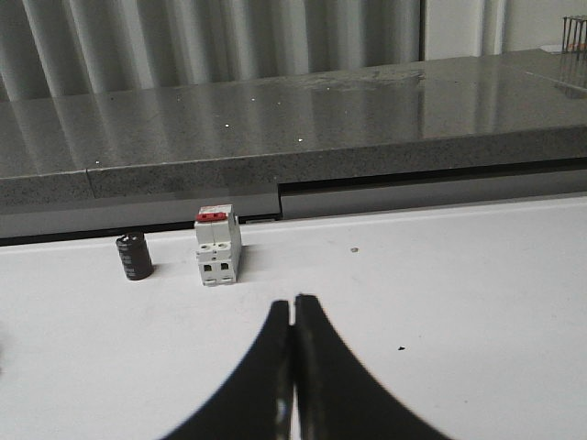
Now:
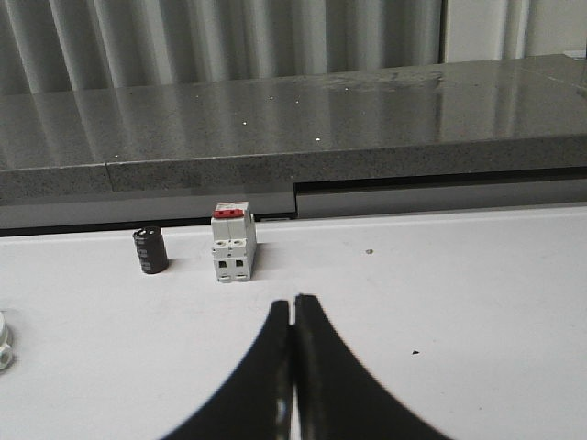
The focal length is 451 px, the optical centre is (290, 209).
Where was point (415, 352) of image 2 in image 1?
[400, 348]
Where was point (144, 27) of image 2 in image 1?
[123, 31]
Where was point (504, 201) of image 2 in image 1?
[486, 195]
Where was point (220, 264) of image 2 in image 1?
[205, 268]
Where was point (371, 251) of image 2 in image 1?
[357, 249]
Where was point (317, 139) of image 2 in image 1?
[300, 140]
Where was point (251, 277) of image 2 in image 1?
[237, 279]
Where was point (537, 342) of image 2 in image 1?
[520, 333]
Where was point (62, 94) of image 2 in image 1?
[42, 101]
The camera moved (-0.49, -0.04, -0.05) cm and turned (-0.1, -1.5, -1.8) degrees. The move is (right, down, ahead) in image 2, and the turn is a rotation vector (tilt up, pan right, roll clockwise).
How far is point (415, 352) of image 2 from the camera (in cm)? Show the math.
In image 1: (400, 348)
Lens distortion: small
Without the rotation = (400, 348) rotated by (0.1, 1.5, 1.8) degrees = (408, 352)
Disparity in x = 408 - 415 = -7 px, too small to triangulate
Depth by eye ~ 36.5 cm
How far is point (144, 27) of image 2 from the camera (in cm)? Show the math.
In image 1: (123, 31)
Lens distortion: small
Without the rotation = (123, 31) rotated by (0.1, 1.5, 1.8) degrees = (142, 27)
Disparity in x = 142 - 144 = -2 px, too small to triangulate
Depth by eye ~ 107.0 cm
